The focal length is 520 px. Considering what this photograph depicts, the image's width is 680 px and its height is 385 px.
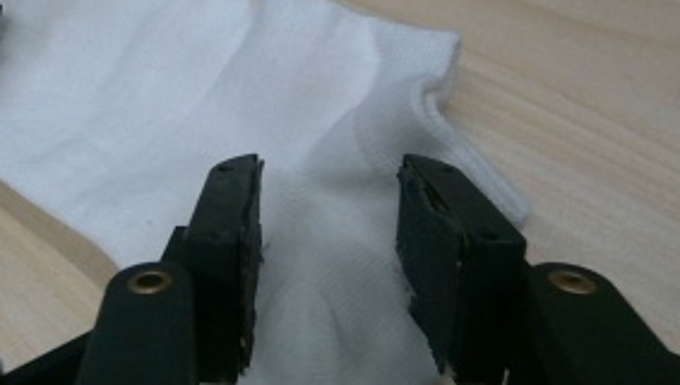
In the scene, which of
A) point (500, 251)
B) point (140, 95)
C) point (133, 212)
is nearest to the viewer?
point (500, 251)

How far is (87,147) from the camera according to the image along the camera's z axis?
117 mm

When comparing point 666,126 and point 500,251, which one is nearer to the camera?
point 500,251

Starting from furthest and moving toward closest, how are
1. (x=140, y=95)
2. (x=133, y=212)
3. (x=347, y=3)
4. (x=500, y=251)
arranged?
(x=347, y=3)
(x=140, y=95)
(x=133, y=212)
(x=500, y=251)

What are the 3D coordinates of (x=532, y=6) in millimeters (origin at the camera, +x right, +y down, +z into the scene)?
(53, -52, 147)

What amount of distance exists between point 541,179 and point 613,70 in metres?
0.038

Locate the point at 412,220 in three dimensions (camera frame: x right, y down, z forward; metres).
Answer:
(0.011, 0.004, 0.087)

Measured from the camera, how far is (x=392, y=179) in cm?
10.1

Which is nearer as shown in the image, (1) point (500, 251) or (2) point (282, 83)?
(1) point (500, 251)

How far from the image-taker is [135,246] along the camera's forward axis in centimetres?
9.9

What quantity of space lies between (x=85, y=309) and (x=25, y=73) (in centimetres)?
6.8

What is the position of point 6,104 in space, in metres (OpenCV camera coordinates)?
(-0.089, -0.023, 0.129)

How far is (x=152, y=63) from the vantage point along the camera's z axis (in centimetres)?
12.9

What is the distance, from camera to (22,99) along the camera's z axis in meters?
0.127

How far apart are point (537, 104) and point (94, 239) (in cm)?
10.8

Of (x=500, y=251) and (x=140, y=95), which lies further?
(x=140, y=95)

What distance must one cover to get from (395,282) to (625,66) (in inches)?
3.52

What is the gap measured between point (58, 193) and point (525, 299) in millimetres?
96

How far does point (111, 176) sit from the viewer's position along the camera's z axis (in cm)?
11.0

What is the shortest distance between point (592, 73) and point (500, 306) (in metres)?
0.090

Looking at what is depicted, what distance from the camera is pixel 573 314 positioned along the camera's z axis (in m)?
0.063

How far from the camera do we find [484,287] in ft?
0.229

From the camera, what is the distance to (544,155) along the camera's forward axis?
12.7 cm
